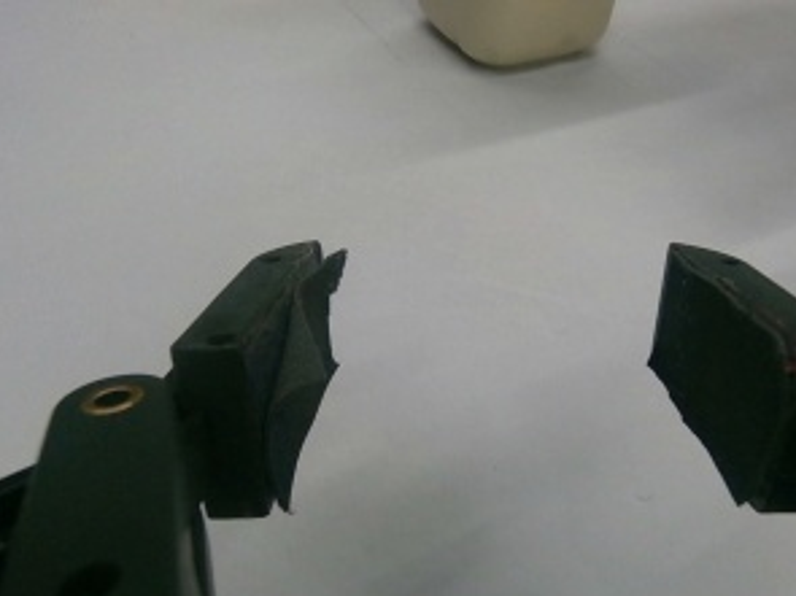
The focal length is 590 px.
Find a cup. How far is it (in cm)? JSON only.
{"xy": [519, 25], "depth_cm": 25.9}
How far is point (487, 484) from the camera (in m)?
0.143
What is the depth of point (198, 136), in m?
0.230
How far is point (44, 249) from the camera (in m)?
0.185
